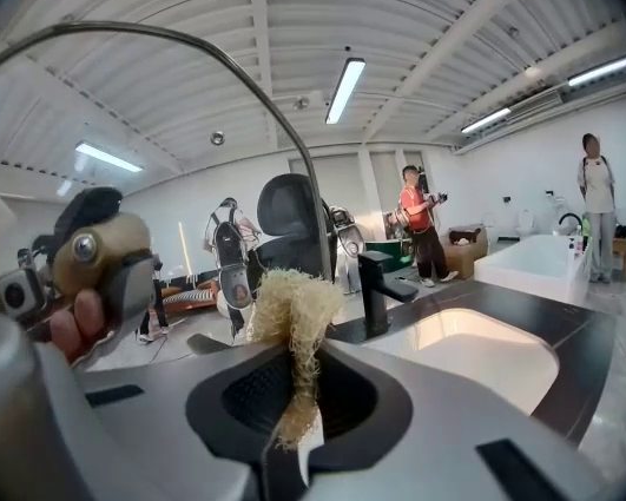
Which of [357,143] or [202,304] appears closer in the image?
[202,304]

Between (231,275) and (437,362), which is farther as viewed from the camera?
(231,275)

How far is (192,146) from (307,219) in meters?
3.294

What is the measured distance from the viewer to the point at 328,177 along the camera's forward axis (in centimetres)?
345.6

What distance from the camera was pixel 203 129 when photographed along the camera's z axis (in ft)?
6.951

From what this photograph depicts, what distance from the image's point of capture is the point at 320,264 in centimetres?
55.0

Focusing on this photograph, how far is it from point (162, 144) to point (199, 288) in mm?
2514

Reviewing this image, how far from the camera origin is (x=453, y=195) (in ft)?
11.819

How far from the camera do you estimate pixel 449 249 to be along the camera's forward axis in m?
2.095

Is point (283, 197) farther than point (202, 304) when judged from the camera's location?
No

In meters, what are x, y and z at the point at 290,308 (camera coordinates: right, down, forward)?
(-0.013, 0.033, 0.098)

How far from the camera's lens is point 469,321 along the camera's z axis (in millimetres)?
327

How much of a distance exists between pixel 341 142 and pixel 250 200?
216.4 cm

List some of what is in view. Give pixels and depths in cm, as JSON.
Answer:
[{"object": "tan loofah scrubber", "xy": [292, 309], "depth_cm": 9.6}]

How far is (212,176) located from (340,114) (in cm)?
257.8

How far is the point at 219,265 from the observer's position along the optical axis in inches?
68.10

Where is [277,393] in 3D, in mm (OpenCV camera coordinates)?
(-18, 75, 78)

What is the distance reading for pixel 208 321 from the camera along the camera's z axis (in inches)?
89.02
